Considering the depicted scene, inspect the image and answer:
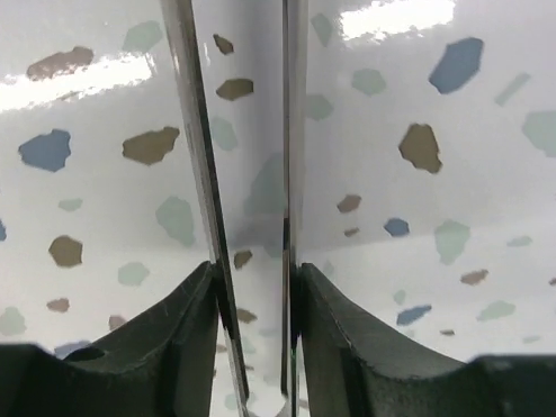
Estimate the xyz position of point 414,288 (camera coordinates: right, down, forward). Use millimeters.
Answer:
(54, 31, 175)

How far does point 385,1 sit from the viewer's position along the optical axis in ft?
0.366

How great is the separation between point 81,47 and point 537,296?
18.6 cm

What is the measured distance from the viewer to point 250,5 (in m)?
0.111

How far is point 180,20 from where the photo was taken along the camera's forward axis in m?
0.111

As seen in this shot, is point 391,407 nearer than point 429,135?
Yes

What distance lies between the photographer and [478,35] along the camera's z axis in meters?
0.117

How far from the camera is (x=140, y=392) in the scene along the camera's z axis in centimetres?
5.3

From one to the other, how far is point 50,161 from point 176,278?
0.061m

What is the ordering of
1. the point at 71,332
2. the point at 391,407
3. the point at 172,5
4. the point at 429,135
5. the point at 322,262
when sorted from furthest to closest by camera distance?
the point at 71,332
the point at 322,262
the point at 429,135
the point at 172,5
the point at 391,407

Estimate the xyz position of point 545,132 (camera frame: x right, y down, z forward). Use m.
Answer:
(0.080, -0.023, 0.135)

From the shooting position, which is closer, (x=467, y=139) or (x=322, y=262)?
(x=467, y=139)

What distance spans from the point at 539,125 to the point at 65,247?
0.161 m

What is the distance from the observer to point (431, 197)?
0.148m

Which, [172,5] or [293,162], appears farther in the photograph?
[293,162]

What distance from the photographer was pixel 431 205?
0.492 ft

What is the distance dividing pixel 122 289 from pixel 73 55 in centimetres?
9.0

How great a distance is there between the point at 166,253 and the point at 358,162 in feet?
0.247

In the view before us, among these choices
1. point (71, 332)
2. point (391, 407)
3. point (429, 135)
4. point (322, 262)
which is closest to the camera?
point (391, 407)

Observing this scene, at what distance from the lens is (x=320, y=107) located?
0.128m

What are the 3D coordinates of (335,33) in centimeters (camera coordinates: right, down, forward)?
(1.5, -4.5, 11.6)

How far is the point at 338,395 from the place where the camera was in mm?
71

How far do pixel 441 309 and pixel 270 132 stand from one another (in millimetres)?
108
